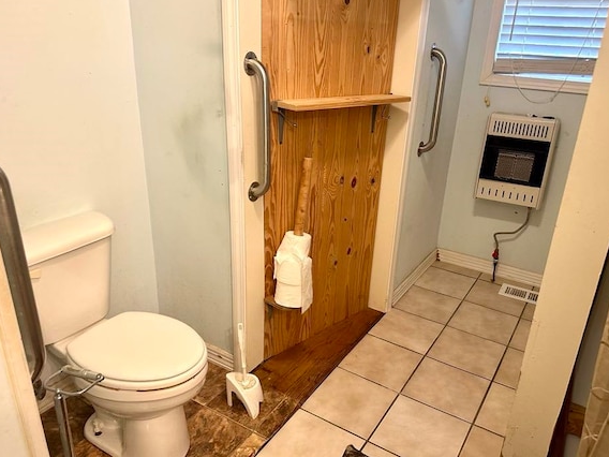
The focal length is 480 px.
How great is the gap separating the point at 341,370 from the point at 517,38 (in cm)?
205

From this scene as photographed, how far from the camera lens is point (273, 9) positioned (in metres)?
1.60

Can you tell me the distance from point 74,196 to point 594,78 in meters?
1.64

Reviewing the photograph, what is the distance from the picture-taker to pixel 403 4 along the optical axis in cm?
208

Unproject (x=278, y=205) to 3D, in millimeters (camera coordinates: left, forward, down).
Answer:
(104, 1900, -92)

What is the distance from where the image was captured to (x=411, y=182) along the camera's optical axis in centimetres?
248

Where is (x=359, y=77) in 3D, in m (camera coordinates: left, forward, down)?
(-0.24, 2.05, -0.65)

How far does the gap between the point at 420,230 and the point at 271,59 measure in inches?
61.9

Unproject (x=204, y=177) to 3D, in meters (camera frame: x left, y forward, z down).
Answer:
(0.38, 1.82, -0.19)

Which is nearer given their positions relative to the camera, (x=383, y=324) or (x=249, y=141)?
(x=249, y=141)

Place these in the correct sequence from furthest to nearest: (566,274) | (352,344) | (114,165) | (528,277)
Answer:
(528,277)
(352,344)
(114,165)
(566,274)

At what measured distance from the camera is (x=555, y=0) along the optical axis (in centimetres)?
247

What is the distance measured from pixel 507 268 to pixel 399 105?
56.4 inches

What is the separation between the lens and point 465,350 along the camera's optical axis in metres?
2.32

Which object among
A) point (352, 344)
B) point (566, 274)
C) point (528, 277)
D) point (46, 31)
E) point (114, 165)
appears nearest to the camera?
point (566, 274)

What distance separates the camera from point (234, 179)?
5.61ft

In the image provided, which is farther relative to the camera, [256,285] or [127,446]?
[256,285]

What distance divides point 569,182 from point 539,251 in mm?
2030

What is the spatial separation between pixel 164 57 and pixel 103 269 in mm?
798

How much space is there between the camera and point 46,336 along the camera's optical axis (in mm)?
1622

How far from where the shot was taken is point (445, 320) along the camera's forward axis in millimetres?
2571

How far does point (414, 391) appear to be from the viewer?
80.4 inches

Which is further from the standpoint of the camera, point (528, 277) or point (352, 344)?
point (528, 277)
